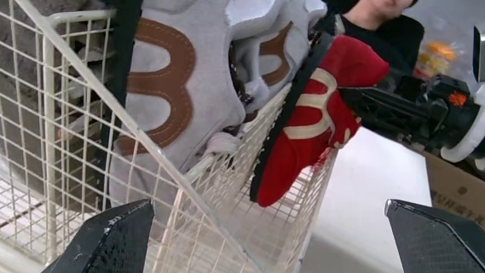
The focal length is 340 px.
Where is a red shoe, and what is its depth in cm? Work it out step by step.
Position in the image: (317, 122)
Opposite edges: (277, 201), (359, 40)
Apparent size = sqrt((359 - 277)^2 + (201 - 40)^2) = 181 px
True size ≈ 15.6 cm
Distance from the camera = focal length * true size / apparent size = 340 * 15.6 / 181 = 29.3 cm
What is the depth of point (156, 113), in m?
0.162
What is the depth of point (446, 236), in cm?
7.2
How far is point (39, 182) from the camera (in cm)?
18.6
